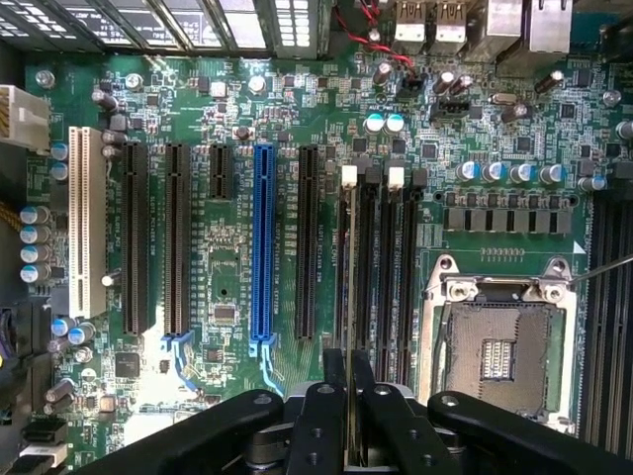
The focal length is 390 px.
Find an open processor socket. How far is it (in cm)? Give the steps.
Pixel: (499, 346)
Edges: (421, 341), (574, 345)
Size in pixels = sqrt((574 - 421)^2 + (345 - 341)^2) = 153 px
Actual size: about 7.7 cm
Distance from the camera = focal length * actual size / size in pixels = 390 * 7.7 / 153 = 19.6 cm
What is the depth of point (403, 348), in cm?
19.0
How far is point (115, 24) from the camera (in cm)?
15.7
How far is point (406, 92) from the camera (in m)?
0.177
